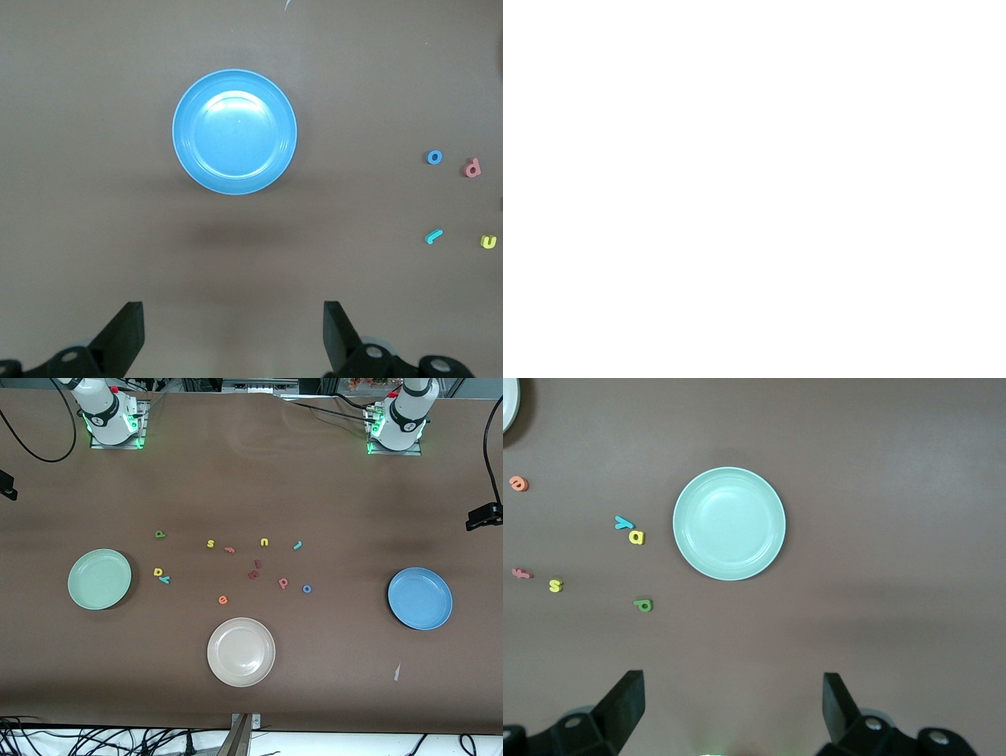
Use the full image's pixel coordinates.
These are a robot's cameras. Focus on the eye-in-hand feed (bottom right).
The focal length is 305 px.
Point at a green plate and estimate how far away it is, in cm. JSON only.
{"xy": [729, 523], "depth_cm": 55.6}
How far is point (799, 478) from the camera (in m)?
0.54
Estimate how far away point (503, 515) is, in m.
0.56
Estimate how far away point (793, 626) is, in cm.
59.9
